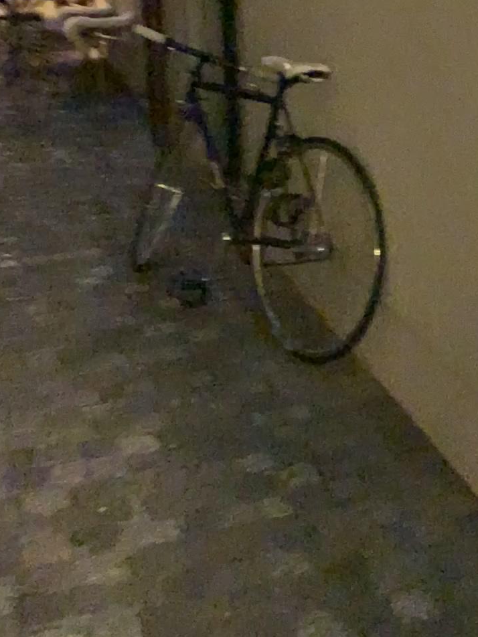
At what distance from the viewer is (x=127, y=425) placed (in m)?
2.86

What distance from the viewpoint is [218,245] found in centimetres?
395

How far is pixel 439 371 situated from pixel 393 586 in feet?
1.83

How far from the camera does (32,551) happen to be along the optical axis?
2339 millimetres

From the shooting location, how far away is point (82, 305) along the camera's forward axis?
3.68 metres

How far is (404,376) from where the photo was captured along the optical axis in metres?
2.71

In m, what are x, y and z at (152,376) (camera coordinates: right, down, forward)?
(-0.25, 0.16, 3.14)

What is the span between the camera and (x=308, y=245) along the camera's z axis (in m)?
3.17

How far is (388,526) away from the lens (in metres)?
2.34

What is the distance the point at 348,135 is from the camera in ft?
9.57

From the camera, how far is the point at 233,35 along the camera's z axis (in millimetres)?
4189

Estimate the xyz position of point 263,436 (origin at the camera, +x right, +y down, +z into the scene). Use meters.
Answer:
(0.06, 0.30, 2.77)

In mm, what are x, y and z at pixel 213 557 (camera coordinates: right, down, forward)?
(-52, 490, 2285)
